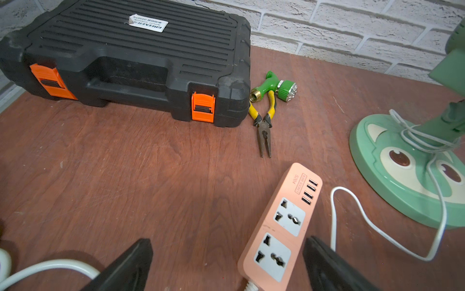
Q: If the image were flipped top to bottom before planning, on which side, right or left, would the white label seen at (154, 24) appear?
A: left
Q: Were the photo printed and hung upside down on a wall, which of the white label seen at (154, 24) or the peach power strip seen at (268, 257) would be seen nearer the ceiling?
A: the peach power strip
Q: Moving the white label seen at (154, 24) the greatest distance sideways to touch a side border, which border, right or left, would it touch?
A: right
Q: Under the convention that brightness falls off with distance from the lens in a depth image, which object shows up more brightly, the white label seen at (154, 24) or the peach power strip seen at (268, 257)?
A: the peach power strip
